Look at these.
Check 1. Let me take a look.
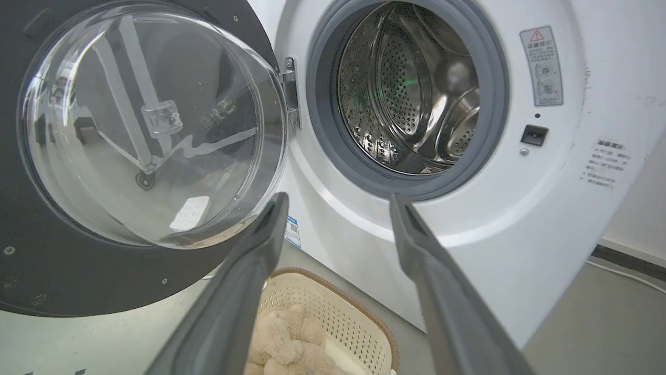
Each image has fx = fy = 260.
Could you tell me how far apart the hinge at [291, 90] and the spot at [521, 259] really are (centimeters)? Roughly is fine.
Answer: ~48 centimeters
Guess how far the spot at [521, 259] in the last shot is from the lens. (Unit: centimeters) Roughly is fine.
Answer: ~34 centimeters
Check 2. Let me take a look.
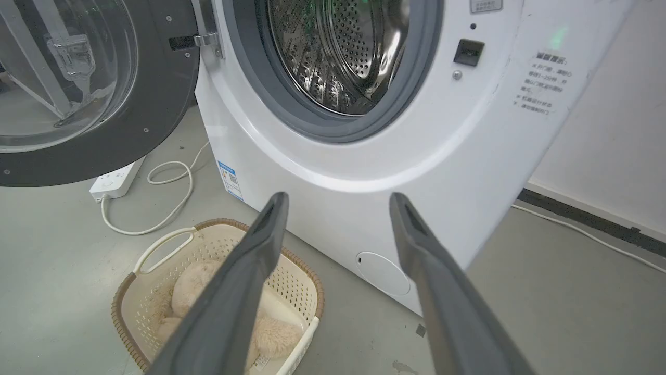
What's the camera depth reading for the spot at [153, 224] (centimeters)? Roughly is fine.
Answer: ~69 centimeters
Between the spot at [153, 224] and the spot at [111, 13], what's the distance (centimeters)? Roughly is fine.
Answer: ~52 centimeters
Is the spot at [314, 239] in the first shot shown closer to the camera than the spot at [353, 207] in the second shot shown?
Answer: No
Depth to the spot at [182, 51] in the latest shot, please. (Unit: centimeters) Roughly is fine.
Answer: ~42 centimeters
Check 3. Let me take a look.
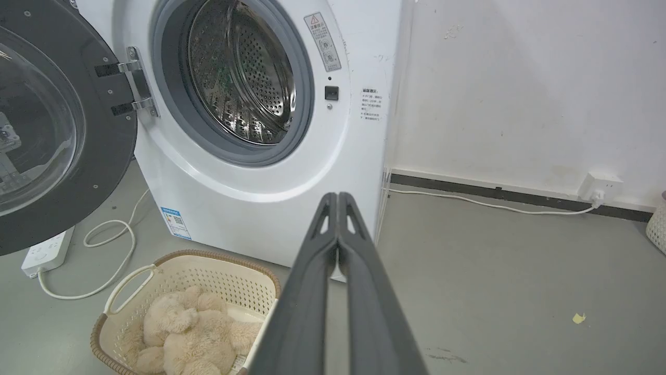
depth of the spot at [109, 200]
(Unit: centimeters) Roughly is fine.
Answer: ~100 centimeters
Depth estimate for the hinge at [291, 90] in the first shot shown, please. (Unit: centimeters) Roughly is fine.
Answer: ~52 centimeters
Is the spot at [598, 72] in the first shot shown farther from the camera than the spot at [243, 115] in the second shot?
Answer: No
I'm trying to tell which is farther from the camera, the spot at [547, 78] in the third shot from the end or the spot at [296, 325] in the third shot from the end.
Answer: The spot at [296, 325] in the third shot from the end
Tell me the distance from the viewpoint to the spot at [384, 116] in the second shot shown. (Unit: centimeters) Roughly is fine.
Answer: ~33 centimeters
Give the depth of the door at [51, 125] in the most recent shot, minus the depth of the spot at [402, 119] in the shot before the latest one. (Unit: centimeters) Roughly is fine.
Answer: 10 centimeters
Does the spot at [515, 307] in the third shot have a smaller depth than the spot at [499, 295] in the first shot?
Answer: No
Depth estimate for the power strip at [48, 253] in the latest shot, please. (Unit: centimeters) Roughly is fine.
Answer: ~72 centimeters
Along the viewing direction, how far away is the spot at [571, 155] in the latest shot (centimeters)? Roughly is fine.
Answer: ~81 centimeters
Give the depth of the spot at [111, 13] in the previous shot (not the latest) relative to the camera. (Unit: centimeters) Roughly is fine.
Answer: ~34 centimeters
